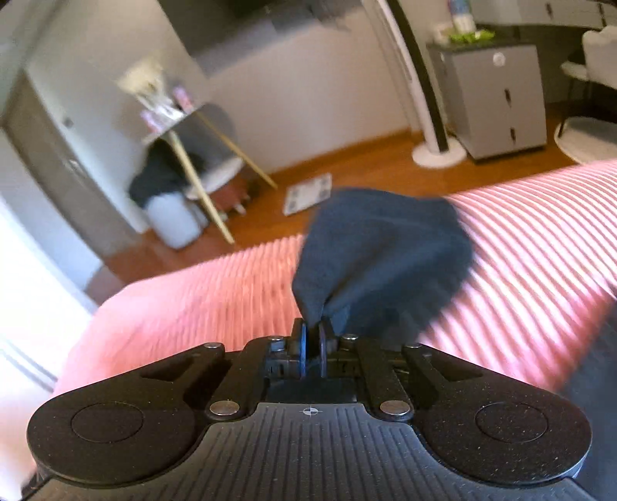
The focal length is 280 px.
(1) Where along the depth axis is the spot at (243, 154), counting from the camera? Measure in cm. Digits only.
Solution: 174.6
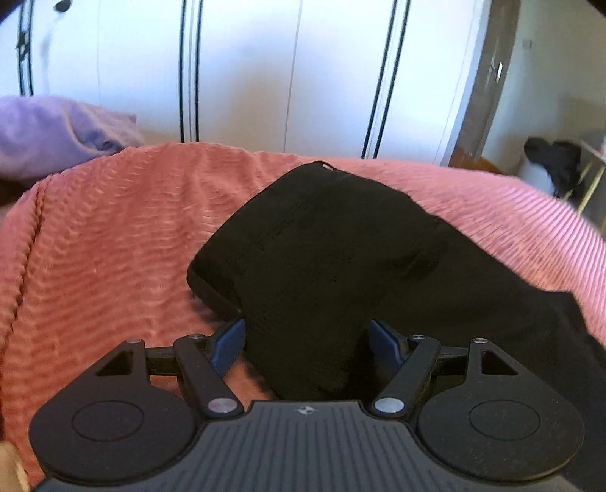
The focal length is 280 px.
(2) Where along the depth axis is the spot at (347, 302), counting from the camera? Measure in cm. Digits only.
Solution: 16.1
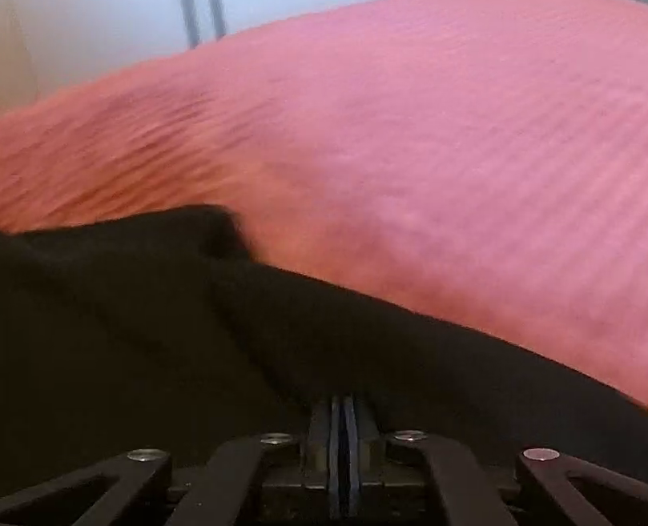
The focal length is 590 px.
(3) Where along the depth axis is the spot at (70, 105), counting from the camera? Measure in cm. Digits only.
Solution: 49.9
